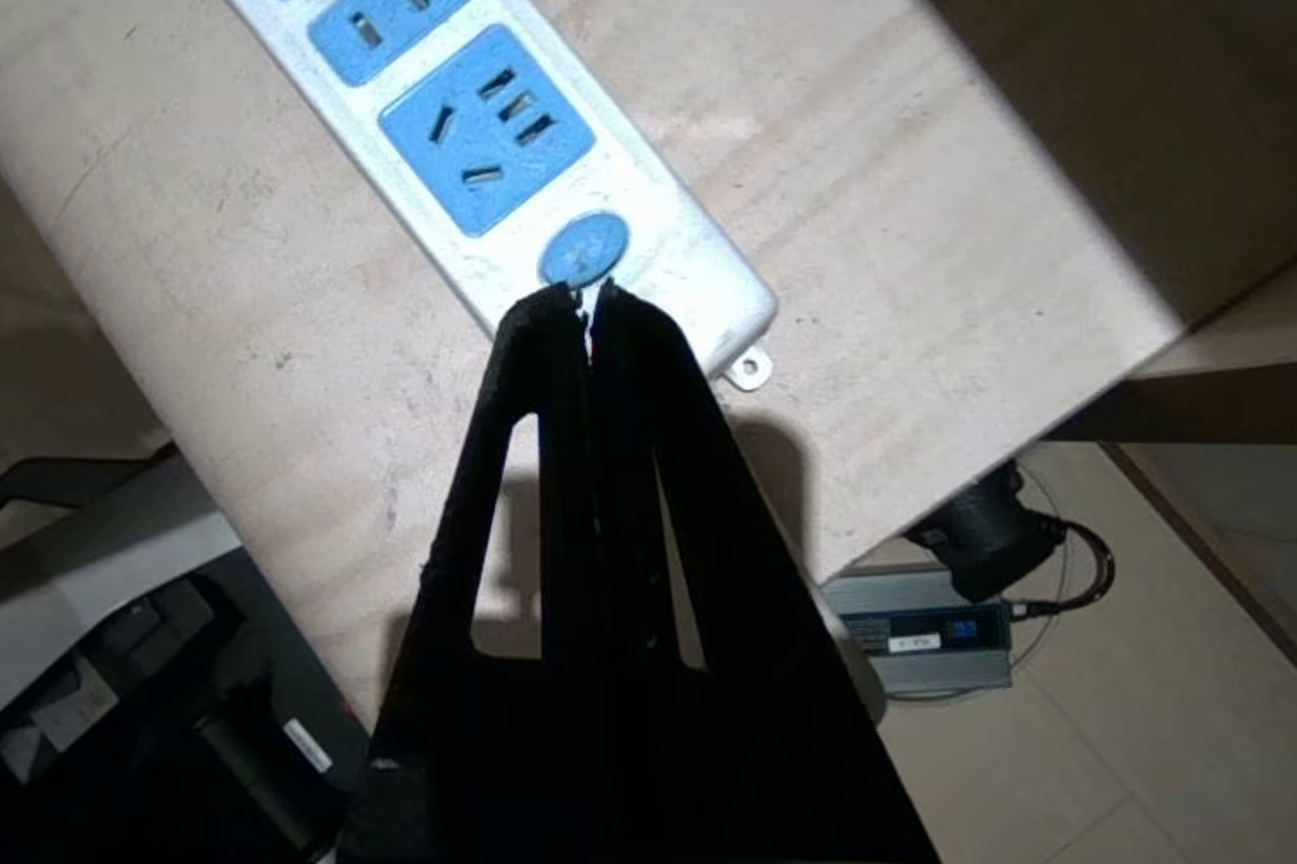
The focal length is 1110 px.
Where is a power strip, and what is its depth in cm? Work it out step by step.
Pixel: (523, 180)
Endpoints: (369, 180), (552, 28)
Apparent size = √((552 − 369)² + (180 − 28)²) = 238 px
Actual size ≈ 5.2 cm
Distance from the camera = focal length × actual size ÷ apparent size = 1110 × 5.2 ÷ 238 = 24.3 cm
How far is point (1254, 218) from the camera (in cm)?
22.7
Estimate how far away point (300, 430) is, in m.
0.25
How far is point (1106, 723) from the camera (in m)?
0.95
